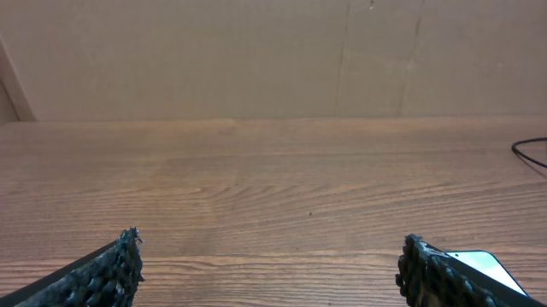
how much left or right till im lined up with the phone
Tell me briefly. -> Probably 8.3 in right.
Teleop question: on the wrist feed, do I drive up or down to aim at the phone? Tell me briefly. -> Nudge it down.
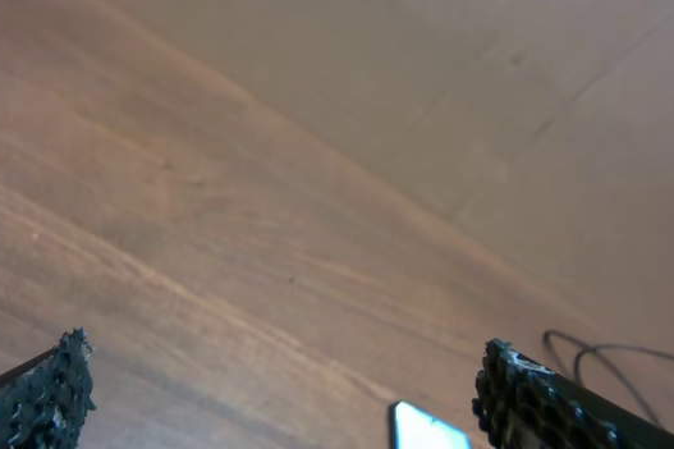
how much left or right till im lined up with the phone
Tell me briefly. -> Probably 3.7 in right.
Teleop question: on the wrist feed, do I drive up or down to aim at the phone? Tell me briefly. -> Nudge it down.
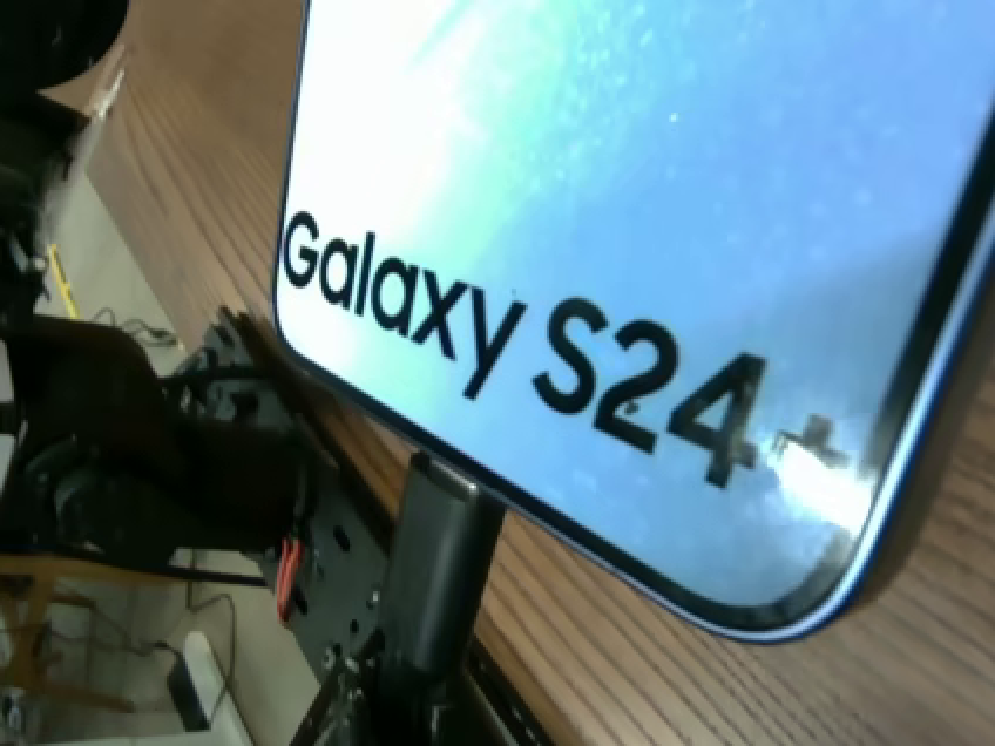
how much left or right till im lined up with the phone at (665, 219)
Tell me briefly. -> Probably 0.7 in right.
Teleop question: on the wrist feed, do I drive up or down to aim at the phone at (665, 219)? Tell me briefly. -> Nudge it up.
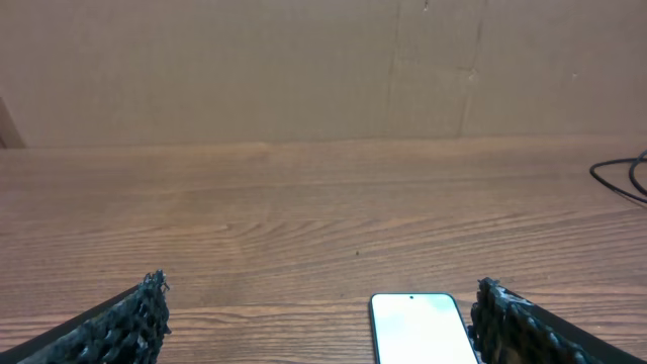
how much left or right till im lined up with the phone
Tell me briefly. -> Probably 3.1 in right.
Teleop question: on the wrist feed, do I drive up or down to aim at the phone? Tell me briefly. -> Nudge it down.
